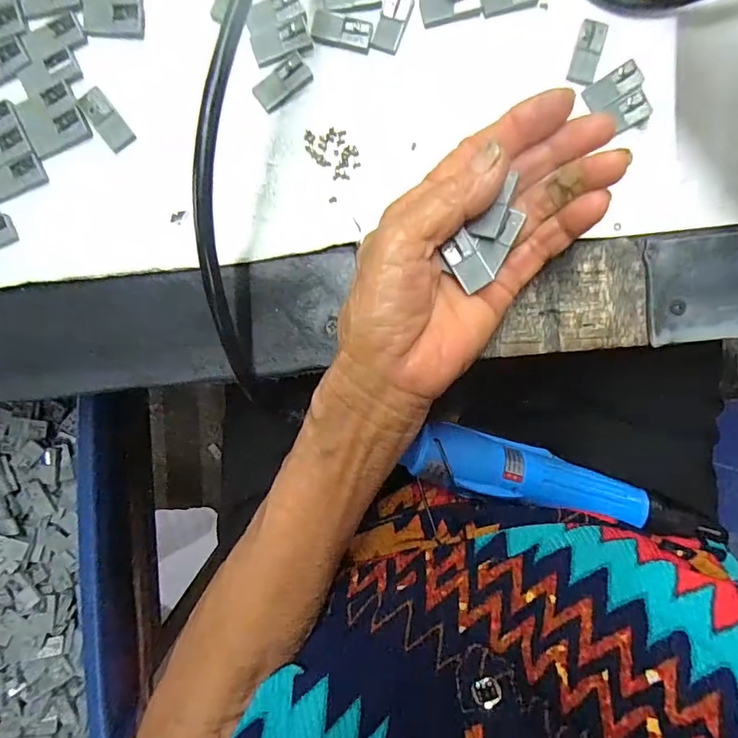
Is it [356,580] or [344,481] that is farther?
[356,580]

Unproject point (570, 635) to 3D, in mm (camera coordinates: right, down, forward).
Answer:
(84, 111, 202)

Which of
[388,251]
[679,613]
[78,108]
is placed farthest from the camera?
[78,108]

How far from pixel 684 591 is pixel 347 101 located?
27.0cm

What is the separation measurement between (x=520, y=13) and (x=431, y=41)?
45 millimetres

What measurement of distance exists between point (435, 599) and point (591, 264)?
0.180 metres

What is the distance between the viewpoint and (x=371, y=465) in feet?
0.693

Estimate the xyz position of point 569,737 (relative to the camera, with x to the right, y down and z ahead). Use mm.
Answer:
(74, 135, 177)

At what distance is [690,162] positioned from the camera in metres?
0.240

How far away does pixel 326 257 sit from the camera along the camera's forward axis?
0.224 m

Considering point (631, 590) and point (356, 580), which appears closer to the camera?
point (631, 590)

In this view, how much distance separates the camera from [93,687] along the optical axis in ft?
1.175

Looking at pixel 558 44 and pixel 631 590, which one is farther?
pixel 558 44

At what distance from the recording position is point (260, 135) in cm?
23.3

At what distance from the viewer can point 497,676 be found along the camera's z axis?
0.203m

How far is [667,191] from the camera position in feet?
0.786

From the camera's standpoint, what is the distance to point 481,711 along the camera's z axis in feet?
0.630

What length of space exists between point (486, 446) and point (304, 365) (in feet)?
0.410

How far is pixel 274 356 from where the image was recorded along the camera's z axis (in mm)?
228

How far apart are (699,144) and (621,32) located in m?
0.066

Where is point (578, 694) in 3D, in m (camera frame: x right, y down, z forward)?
(0.081, 0.125, 0.186)

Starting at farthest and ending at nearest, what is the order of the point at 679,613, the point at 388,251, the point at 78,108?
the point at 78,108
the point at 679,613
the point at 388,251

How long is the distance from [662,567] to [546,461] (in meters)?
0.088
